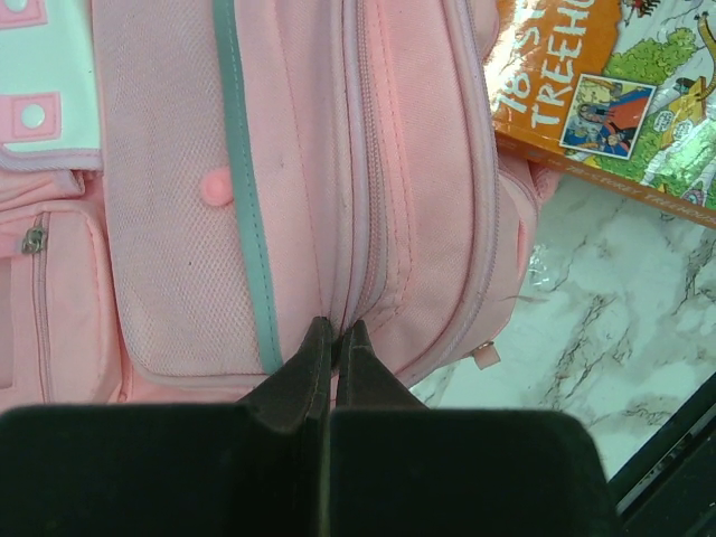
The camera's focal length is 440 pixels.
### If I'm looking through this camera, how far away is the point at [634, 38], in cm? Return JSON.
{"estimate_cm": 22.5}

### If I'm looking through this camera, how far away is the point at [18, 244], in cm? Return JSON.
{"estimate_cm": 18.2}

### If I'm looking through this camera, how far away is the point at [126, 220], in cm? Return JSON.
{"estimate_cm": 16.6}

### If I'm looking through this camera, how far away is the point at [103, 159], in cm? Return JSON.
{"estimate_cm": 17.1}

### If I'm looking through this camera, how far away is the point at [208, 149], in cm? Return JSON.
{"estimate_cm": 15.7}

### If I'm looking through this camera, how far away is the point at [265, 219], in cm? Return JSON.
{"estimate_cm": 14.7}

